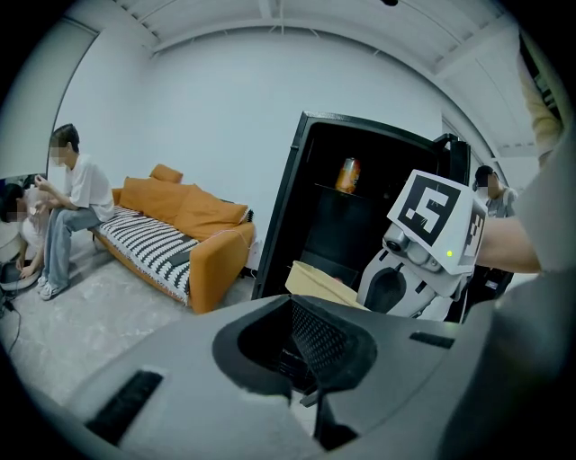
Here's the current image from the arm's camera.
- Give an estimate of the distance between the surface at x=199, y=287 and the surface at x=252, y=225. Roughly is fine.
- 62 centimeters
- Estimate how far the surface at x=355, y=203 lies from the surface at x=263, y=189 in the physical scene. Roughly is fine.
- 71 centimeters
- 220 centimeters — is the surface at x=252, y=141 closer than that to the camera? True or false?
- True
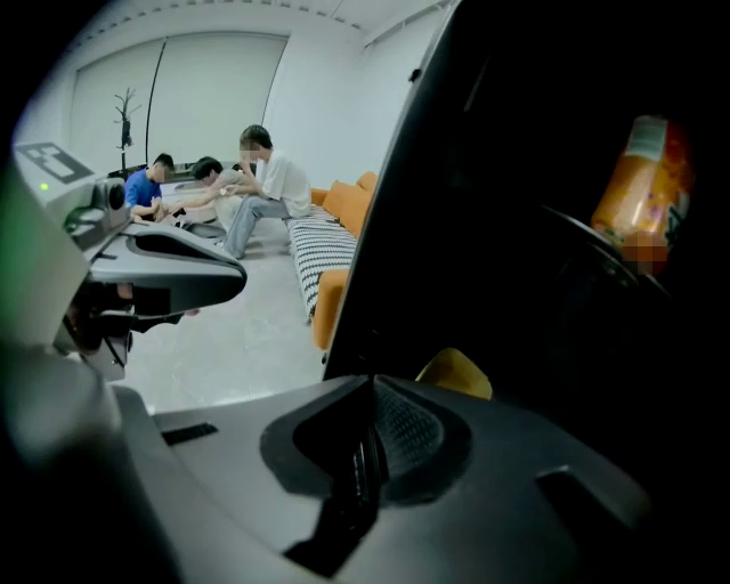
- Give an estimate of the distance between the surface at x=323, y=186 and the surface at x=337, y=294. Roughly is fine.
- 212 centimeters
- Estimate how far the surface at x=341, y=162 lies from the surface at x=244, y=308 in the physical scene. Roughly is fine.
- 189 centimeters
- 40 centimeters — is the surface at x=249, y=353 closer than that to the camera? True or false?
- False
